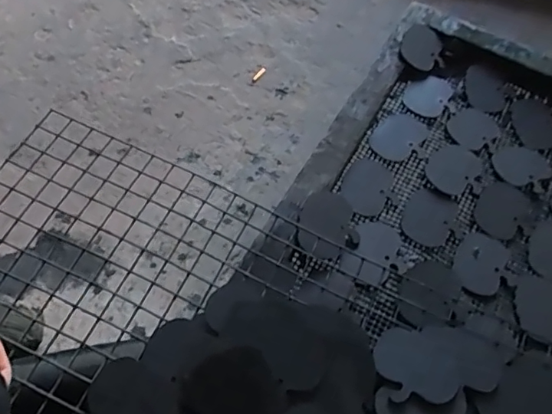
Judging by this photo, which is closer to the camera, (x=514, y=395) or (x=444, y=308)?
(x=514, y=395)

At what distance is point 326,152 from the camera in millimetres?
591

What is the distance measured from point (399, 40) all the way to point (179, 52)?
49.3cm

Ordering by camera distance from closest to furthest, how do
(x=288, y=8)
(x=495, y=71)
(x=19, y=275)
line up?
(x=495, y=71), (x=19, y=275), (x=288, y=8)

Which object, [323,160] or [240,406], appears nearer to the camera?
[240,406]

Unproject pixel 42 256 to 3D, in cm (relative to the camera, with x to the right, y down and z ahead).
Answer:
(-35.9, 7.6, 77.9)

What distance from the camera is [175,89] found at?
37.59 inches

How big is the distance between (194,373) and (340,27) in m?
0.80

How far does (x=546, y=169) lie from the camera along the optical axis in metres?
0.63

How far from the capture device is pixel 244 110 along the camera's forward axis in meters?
0.93

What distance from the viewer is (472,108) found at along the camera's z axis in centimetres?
66.0

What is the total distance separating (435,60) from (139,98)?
0.53 meters

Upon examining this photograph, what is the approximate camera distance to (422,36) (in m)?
0.69

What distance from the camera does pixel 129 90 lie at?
0.95m

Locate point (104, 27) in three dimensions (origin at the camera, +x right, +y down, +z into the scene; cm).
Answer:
(-35.0, -36.5, 103.2)

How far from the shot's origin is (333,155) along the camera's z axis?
589 mm

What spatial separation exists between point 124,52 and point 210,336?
73.1 cm

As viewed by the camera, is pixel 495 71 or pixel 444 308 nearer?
pixel 444 308

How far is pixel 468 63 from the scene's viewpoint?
67.6 cm

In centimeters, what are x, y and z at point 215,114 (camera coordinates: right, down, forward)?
(-11.0, -16.9, 92.3)

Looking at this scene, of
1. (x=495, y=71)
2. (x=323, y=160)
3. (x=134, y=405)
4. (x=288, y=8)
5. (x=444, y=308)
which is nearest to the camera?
(x=134, y=405)

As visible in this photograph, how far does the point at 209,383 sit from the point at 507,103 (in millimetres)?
517

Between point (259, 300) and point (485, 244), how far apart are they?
0.885 ft
